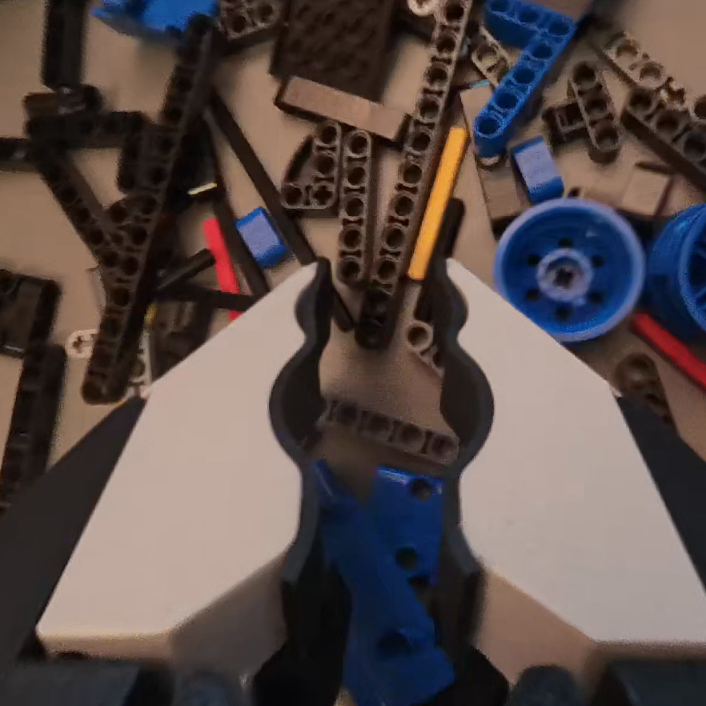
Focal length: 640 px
- Is the long black beam seen at (154, 216) at a shallower depth than the spot at (603, 588)? Return a boolean.
- False
- Taking depth into account, what's the distance between the long black beam seen at (154, 216) and the short grey beam seen at (387, 428) in cm?
- approx 7.9 cm
- Estimate how far from the lens the short grey beam seen at (387, 428) is. Report lengths in cm.
- 15.6 cm from the camera.
